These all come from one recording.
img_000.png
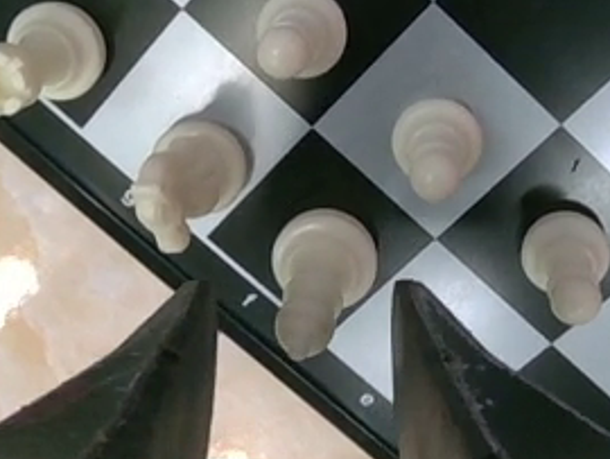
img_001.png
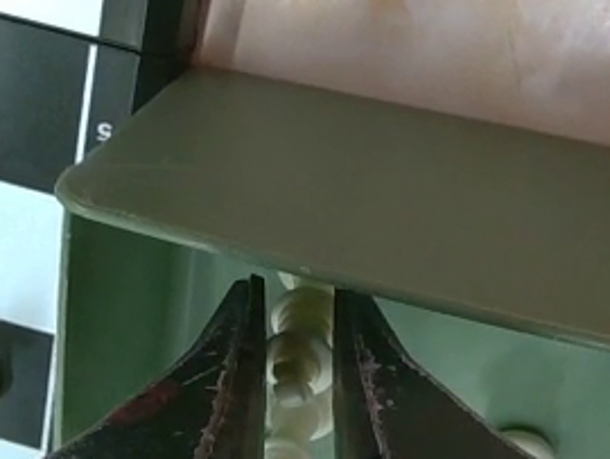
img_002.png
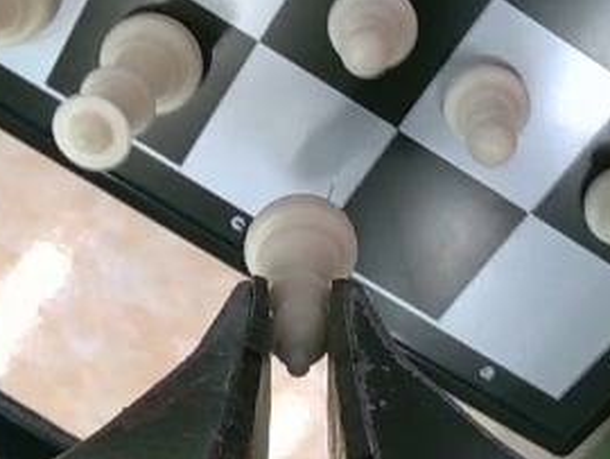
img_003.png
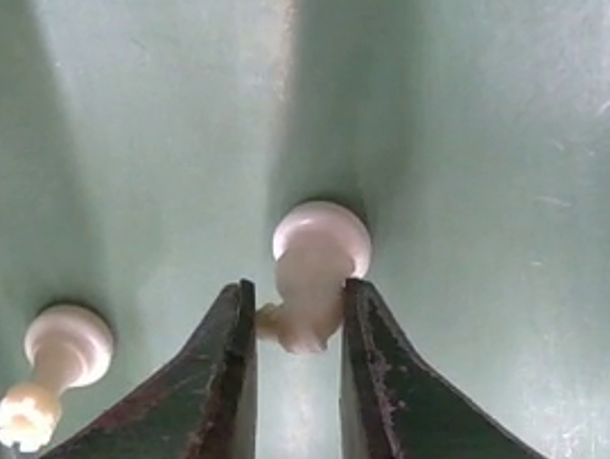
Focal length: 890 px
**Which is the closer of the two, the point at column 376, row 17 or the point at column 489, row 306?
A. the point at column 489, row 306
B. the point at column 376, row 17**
B

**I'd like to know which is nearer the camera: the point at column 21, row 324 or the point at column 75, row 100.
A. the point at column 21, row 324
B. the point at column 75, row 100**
B

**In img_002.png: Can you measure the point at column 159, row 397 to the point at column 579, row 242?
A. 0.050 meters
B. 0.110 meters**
B

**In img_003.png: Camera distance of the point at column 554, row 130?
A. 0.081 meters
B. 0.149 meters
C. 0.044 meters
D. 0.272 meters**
B

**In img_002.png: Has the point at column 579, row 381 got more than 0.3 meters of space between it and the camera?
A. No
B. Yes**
A

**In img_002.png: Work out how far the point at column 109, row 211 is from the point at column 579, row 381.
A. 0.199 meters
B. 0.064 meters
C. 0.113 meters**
C

